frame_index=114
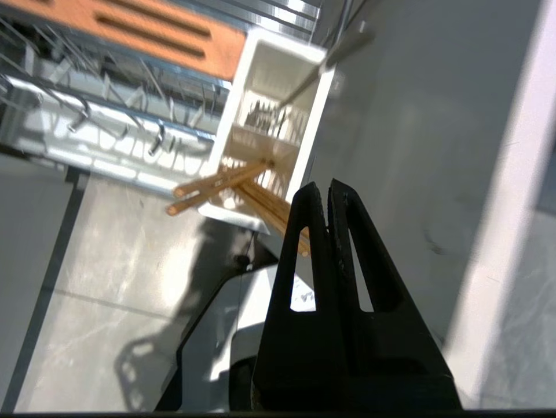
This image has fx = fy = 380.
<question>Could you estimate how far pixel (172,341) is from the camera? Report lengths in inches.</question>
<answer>about 37.2 inches</answer>
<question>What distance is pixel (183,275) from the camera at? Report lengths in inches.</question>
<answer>about 36.1 inches</answer>
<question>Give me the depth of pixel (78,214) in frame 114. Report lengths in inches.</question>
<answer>about 33.6 inches</answer>
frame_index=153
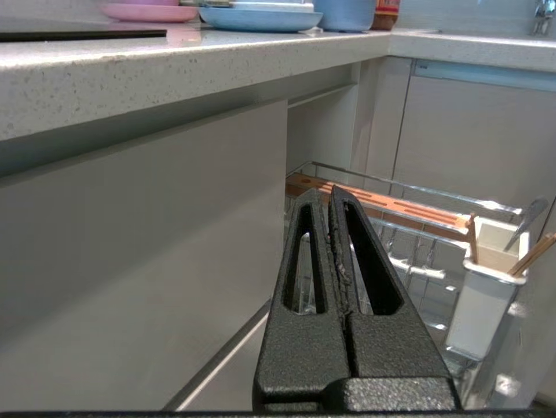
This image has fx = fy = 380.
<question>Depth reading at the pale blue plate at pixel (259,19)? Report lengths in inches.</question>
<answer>about 21.9 inches</answer>
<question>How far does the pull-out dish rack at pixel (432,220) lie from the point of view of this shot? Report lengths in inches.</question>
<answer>about 24.4 inches</answer>
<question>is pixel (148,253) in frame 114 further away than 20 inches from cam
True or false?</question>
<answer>true</answer>
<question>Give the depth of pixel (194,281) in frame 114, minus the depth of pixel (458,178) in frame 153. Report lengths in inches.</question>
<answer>5.8 inches</answer>
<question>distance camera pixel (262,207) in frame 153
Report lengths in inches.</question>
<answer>about 21.5 inches</answer>
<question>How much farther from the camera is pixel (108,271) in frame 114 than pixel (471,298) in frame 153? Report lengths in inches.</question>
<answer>14.5 inches</answer>
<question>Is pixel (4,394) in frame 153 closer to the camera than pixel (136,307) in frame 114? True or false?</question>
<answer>true</answer>
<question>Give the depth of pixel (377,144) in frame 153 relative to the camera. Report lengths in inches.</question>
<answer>about 33.2 inches</answer>
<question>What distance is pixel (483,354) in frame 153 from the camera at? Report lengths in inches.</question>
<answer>about 21.4 inches</answer>
